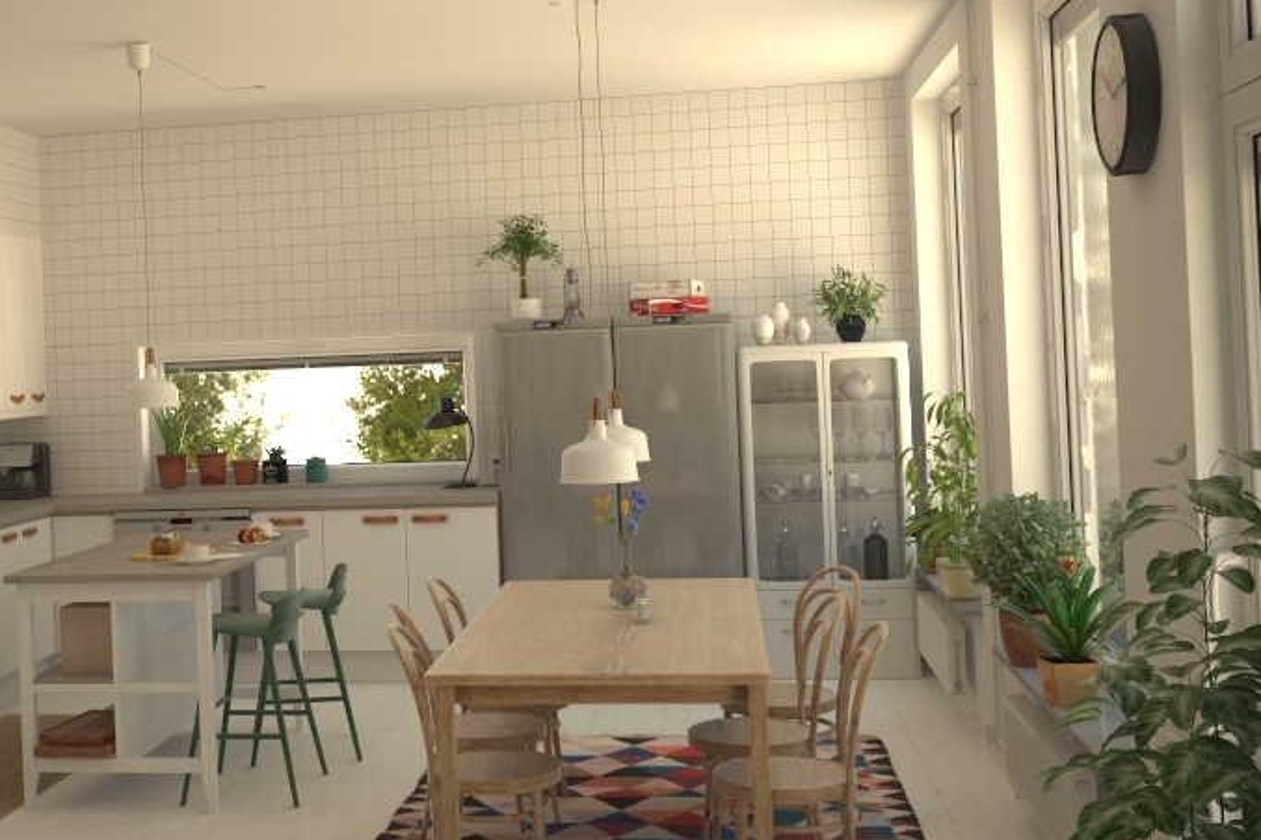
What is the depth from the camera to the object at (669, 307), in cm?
813.7
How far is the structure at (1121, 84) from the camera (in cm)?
379.4
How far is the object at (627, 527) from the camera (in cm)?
537.1
